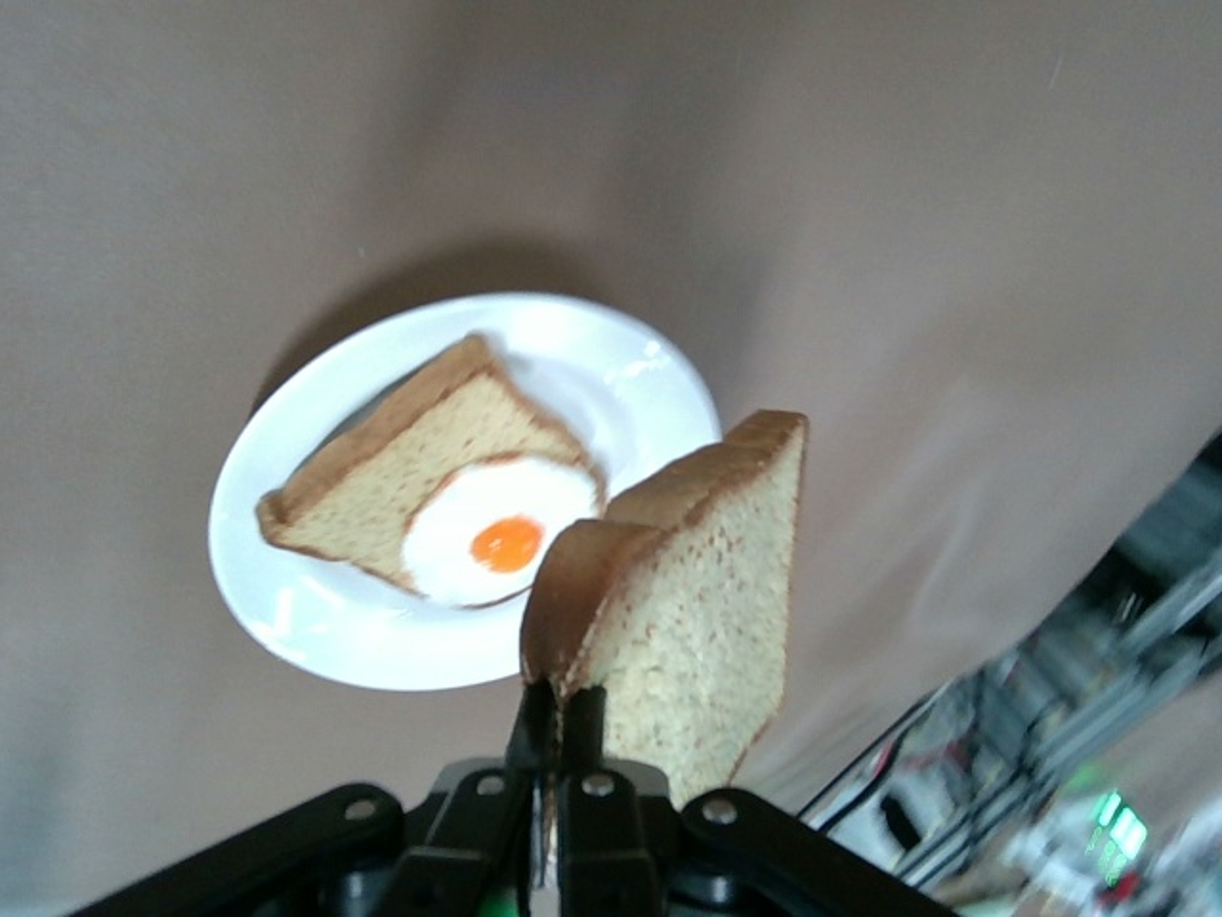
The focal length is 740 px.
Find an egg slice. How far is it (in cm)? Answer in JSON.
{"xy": [478, 539], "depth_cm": 34.9}
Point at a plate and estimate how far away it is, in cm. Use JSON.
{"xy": [587, 362], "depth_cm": 31.3}
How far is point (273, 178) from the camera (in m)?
0.25
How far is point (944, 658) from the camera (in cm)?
65.9
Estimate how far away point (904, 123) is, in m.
0.32
